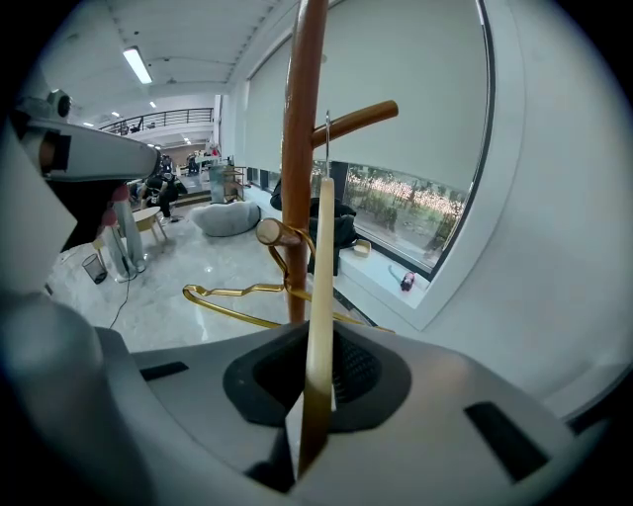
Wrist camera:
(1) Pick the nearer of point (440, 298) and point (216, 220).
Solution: point (440, 298)
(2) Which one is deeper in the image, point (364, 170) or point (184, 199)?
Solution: point (184, 199)
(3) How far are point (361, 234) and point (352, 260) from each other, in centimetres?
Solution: 30.1
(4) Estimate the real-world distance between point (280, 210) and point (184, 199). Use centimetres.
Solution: 303.5
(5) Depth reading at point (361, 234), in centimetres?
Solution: 111.3
